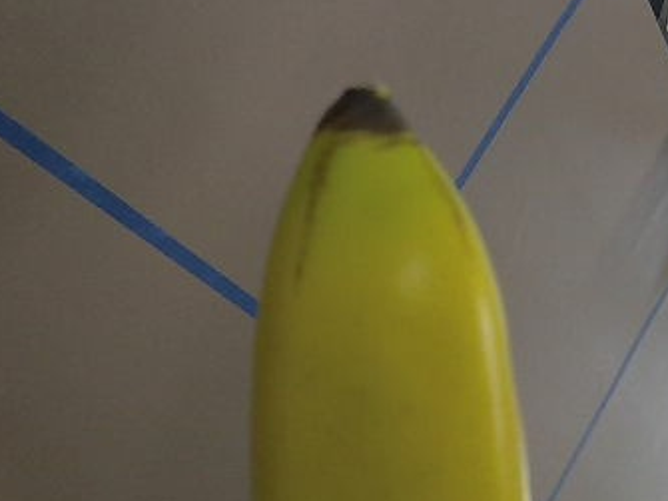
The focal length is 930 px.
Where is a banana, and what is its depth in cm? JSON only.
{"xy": [391, 498], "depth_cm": 11.7}
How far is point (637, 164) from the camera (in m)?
0.843
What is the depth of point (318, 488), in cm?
12.1
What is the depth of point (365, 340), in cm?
12.1
